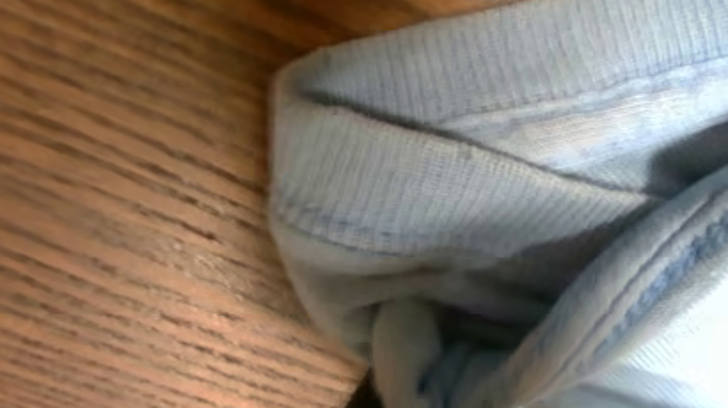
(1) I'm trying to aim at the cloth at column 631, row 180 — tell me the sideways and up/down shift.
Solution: Right: 3.0 cm / up: 3.6 cm
